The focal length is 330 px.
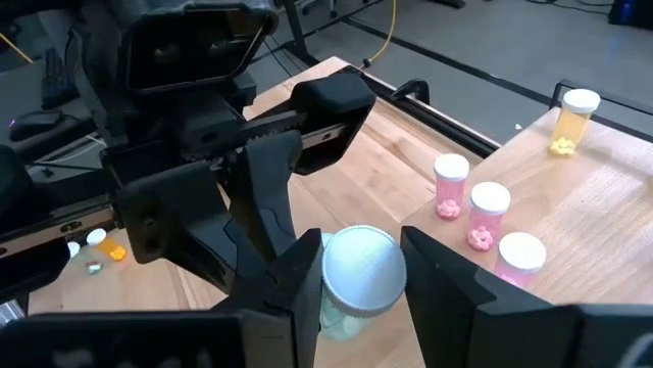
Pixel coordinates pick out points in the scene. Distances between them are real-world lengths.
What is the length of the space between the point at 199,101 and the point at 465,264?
0.109 meters

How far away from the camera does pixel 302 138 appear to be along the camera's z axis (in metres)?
0.157

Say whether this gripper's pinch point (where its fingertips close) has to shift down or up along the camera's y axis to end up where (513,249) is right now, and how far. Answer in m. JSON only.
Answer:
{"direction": "down", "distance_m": 0.023}

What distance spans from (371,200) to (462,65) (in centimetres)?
206.3

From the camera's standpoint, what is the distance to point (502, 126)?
1781mm

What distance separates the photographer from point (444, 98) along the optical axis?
2037 mm

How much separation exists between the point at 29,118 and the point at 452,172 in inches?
38.08

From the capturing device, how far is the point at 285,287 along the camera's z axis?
6.5cm

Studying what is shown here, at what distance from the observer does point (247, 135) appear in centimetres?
13.8

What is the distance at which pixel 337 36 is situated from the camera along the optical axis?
115.18 inches

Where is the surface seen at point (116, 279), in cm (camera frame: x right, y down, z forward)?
(-34.4, 15.2, 52.2)

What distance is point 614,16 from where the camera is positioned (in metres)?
2.191

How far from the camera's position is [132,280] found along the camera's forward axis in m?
0.514

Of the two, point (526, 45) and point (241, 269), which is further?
point (526, 45)

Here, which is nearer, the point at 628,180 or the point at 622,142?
the point at 628,180

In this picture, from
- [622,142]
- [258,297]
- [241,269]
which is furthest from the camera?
[622,142]

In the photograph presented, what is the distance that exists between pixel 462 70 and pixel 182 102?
7.835 feet

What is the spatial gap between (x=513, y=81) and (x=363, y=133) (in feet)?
5.991

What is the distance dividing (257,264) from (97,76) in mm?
84

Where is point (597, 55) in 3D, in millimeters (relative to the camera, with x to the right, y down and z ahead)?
(1640, -794, 2033)

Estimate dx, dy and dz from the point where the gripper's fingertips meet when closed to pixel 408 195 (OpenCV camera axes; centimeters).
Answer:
(10.7, 0.0, 40.6)

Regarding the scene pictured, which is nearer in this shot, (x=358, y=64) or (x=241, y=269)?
(x=241, y=269)

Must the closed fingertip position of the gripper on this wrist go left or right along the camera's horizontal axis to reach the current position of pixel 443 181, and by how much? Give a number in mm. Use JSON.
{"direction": "right", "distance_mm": 79}

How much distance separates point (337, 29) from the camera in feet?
9.918

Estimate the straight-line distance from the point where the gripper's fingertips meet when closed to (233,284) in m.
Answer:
0.050

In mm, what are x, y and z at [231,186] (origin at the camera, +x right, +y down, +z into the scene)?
(-44, 1, 143)

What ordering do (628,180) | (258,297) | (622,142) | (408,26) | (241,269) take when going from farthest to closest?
1. (408,26)
2. (622,142)
3. (628,180)
4. (241,269)
5. (258,297)
